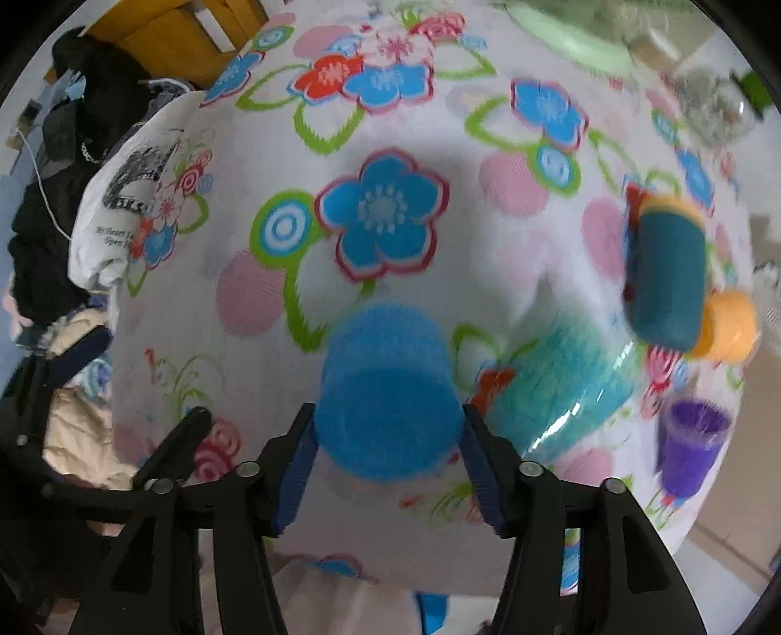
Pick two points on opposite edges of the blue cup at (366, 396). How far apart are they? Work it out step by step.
Real size: about 4.8 cm
Edges: (315, 409), (452, 376)
Size in the image = sqrt((452 - 315)^2 + (409 - 376)^2) = 141 px
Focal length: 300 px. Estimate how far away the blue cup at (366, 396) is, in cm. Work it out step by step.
Distance = focal length * real size / size in the image = 300 * 4.8 / 141 = 10.2 cm
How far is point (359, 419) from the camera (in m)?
0.096
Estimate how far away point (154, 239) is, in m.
0.192
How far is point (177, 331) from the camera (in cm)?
19.2
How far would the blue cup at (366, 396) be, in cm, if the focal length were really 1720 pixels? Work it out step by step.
Distance = focal length * real size / size in the image = 1720 * 4.8 / 141 = 58.6 cm
